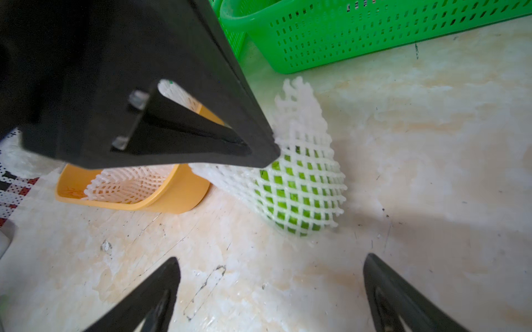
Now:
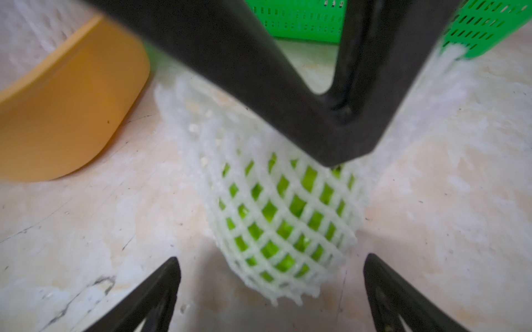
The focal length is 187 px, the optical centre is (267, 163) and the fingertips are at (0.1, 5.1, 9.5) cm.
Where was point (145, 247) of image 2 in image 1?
[238, 248]
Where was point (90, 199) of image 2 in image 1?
[207, 220]
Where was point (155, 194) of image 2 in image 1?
[239, 214]
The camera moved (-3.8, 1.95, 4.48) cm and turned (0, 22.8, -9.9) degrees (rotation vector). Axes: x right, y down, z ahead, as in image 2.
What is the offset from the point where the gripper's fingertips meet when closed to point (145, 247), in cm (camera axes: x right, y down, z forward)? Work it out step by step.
Match in image 1: (238, 248)
Lens distortion: small, but non-square pixels can throw off triangulation
Depth by eye ≈ 11.7 cm
Right of the camera ≈ -7.7 cm
Down from the camera ≈ 4.9 cm
From the fingertips = (right, down, depth) - fingertips = (-7.7, 4.9, 11.7) - (0.1, 5.1, 9.5) = (-7.8, -0.2, 2.2) cm
Between the fingers? no
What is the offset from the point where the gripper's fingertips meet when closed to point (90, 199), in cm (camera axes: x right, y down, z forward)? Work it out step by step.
Match in image 1: (207, 220)
Lens distortion: small, but non-square pixels can throw off triangulation
Depth by eye ≈ 13.0 cm
Right of the camera = (x - centre x) * depth / focal length = (90 - 267) * 13.0 / 187 = -12.3 cm
Down from the camera = (y - centre y) * depth / focal length = (199 - 163) * 13.0 / 187 = 2.5 cm
From the fingertips = (right, down, depth) - fingertips = (-12.3, 2.5, 13.0) - (0.1, 5.1, 9.5) = (-12.4, -2.6, 3.5) cm
Between the fingers? no
